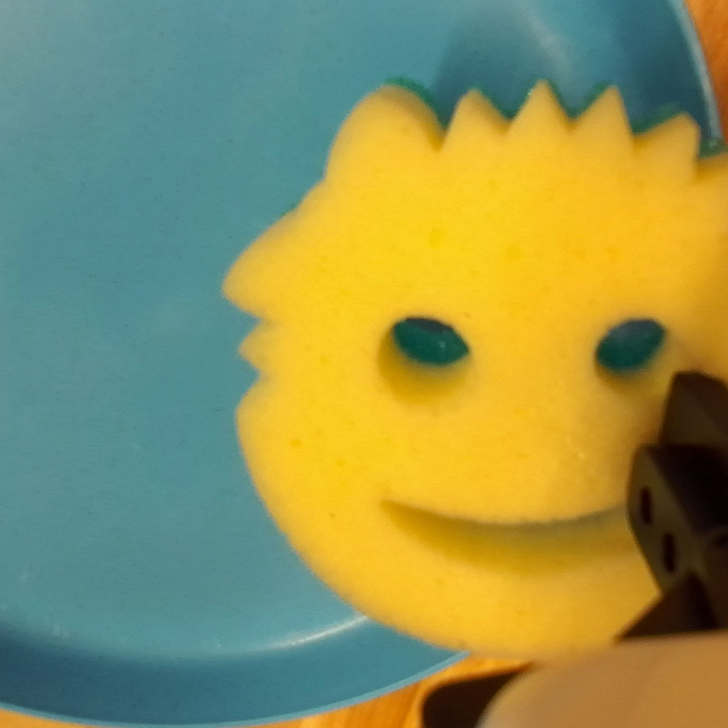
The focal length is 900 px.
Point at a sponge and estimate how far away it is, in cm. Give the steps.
Pixel: (505, 222)
Edge pixels: (337, 592), (642, 132)
Size in pixels = √((642 - 337)² + (592 - 132)²) = 552 px
True size ≈ 9.2 cm
Distance from the camera = focal length × true size / size in pixels = 900 × 9.2 / 552 = 15.0 cm
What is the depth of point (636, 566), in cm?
16.1
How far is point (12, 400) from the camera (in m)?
0.229
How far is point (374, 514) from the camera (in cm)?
16.0
